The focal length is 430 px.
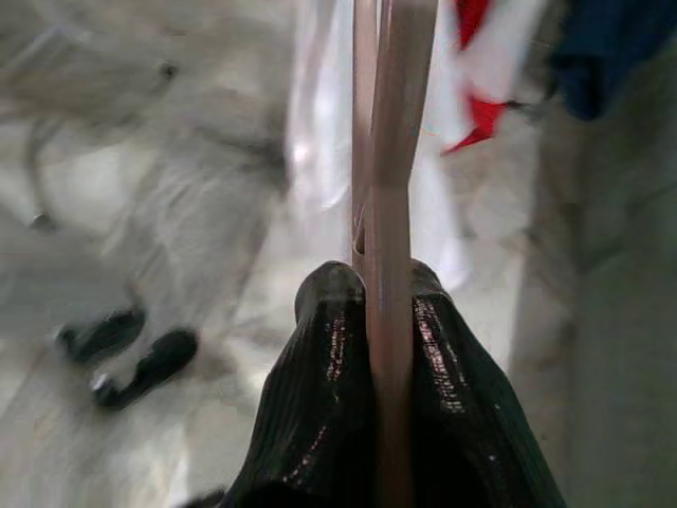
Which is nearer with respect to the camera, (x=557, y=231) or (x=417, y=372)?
(x=417, y=372)

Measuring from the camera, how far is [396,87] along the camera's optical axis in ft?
0.207

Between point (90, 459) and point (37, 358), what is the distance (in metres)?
0.199

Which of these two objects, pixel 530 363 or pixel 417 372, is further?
pixel 530 363

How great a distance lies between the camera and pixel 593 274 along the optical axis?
2.592ft

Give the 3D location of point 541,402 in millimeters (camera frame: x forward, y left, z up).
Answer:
(807, -387, -289)

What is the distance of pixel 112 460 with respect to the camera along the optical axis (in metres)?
0.666

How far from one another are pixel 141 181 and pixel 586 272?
0.909m

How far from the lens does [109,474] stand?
658 millimetres

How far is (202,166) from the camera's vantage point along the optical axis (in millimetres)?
919

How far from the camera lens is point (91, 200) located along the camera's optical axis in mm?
870

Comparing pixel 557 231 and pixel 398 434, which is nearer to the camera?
pixel 398 434

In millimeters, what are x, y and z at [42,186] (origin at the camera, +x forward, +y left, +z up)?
(874, 603, 130)

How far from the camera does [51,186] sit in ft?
2.872

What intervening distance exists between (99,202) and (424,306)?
949 millimetres

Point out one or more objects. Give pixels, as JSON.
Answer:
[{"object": "hanger", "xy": [383, 159]}]

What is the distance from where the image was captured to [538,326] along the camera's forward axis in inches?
33.20

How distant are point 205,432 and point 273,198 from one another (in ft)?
1.511
